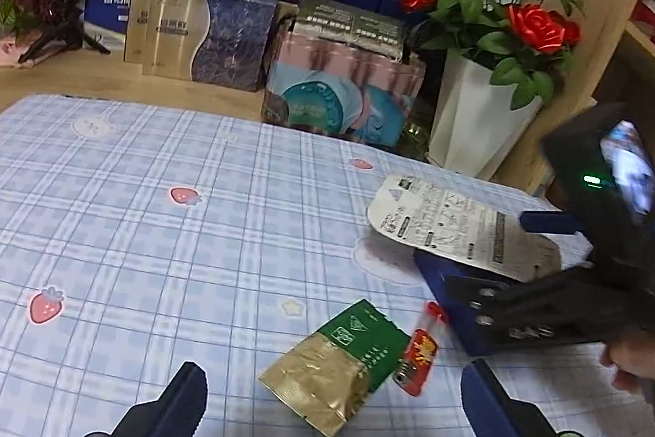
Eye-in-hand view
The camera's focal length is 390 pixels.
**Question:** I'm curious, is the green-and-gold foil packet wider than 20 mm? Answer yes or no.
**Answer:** yes

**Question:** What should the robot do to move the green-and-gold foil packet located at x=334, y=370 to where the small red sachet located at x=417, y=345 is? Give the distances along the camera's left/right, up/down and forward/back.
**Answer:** right: 59 mm / up: 6 mm / forward: 37 mm

